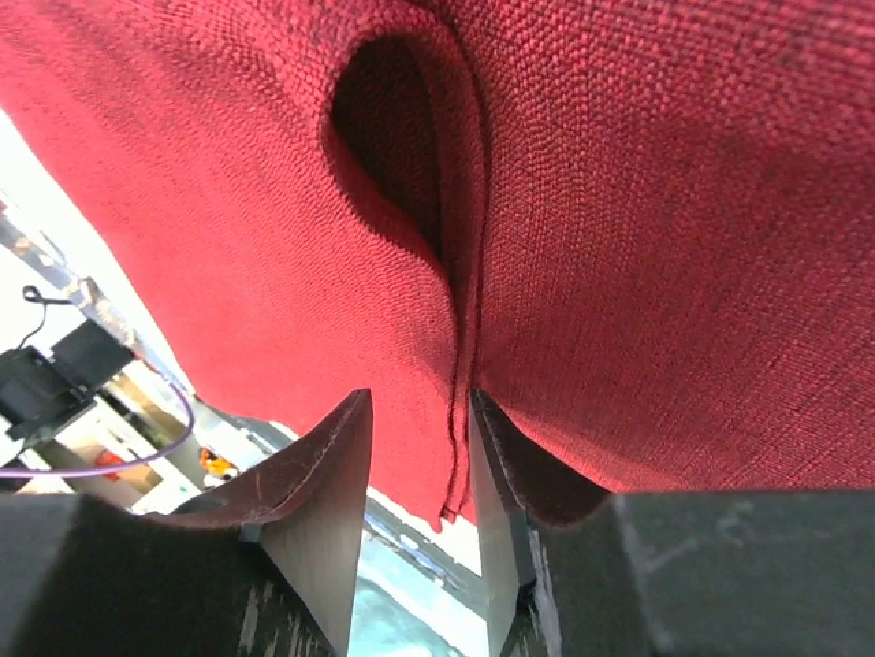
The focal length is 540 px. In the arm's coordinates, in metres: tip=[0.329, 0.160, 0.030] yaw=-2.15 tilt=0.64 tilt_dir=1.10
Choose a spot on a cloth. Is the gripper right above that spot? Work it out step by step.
Cloth: pixel (591, 212)
Going straight down, the gripper lands at: (438, 379)
Gap right in the picture ≈ 0.029 m
Gap up in the picture ≈ 0.075 m
Picture right, in the arm's axes = (cos(yaw), sin(yaw)) = (cos(-2.15), sin(-2.15)) = (-0.547, -0.837)
Picture up, in the arm's axes = (-sin(yaw), cos(yaw)) = (0.837, -0.547)
Move = gap right × picture right + gap up × picture up = 0.029 × (-0.547, -0.837) + 0.075 × (0.837, -0.547) = (0.047, -0.065) m
New position = tip + move = (0.329, 0.160) + (0.047, -0.065) = (0.376, 0.095) m
Distance to move = √(0.047² + (-0.065)²) = 0.080 m
Lined up (within 0.02 m)? 0.080 ≥ 0.02, so no
